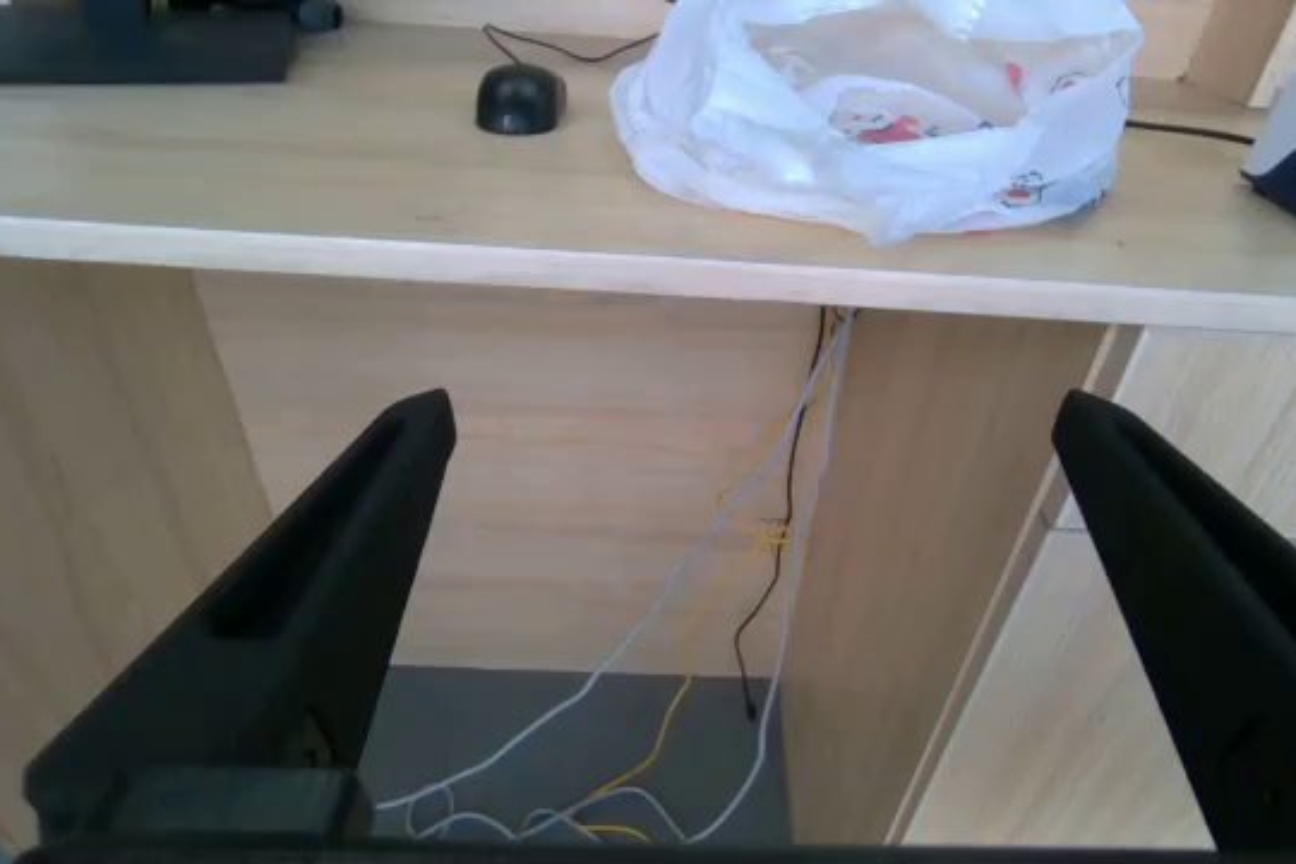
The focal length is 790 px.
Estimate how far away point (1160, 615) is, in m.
0.102
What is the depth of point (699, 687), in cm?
118.5
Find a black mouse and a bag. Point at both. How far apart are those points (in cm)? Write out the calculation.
Black mouse: at (519, 109), depth ≈ 47.1 cm
Bag: at (891, 118), depth ≈ 45.8 cm
Offset in the image plane ≈ 22.1 cm
Depth offset = 47.1 - 45.8 = 1.3 cm
Distance = sqrt(offset in the image plane^2 + depth offset^2) = sqrt(22.1^2 + 1.3^2) = 22.1 cm
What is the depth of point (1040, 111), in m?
0.371
